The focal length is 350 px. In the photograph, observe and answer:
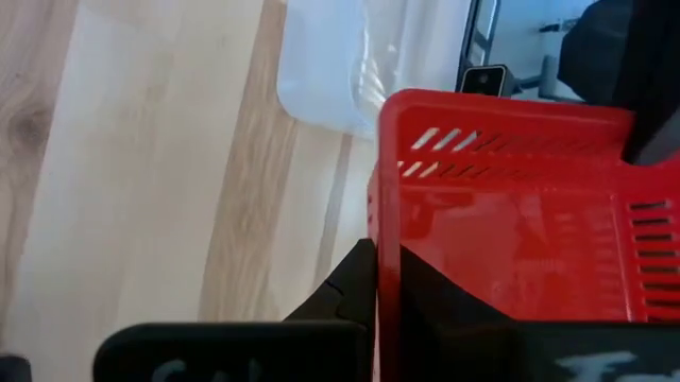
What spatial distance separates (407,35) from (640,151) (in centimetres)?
24.6

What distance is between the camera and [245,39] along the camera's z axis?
0.217 meters

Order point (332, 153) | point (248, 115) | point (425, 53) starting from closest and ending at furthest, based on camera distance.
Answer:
point (248, 115) → point (332, 153) → point (425, 53)

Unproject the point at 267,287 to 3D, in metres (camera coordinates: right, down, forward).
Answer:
(-0.056, 0.067, 0.251)

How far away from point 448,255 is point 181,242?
6.10 inches

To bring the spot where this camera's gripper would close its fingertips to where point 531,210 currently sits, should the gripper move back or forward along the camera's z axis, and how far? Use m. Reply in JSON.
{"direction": "forward", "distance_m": 0.044}

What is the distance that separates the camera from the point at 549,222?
154 millimetres

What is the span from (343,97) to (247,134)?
90 millimetres

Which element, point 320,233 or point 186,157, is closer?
point 186,157

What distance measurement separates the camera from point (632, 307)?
6.16 inches

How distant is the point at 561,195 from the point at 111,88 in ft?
0.739

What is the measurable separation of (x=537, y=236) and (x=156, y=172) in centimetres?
19.8

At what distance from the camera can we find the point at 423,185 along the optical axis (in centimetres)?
14.6

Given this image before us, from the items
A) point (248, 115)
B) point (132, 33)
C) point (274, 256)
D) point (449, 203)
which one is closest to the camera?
point (449, 203)

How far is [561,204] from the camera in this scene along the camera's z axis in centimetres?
15.6

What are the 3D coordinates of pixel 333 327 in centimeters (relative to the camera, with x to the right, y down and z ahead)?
(-0.1, 1.4, 3.5)

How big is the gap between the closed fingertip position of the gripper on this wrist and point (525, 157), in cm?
7.0

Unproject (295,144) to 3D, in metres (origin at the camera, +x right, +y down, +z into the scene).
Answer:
(-0.035, -0.036, 0.252)

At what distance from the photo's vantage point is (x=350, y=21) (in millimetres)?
270

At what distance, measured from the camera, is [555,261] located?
0.153 meters

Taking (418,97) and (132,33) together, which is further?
(132,33)

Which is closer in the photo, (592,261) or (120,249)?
(592,261)

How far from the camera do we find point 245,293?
0.240 metres

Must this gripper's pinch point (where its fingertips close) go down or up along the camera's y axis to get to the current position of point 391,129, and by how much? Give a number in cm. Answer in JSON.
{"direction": "up", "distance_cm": 3.6}

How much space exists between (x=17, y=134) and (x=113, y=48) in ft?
0.193

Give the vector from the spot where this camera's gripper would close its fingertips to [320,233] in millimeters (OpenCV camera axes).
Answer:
(-29, 13, 168)

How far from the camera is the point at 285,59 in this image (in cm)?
23.7
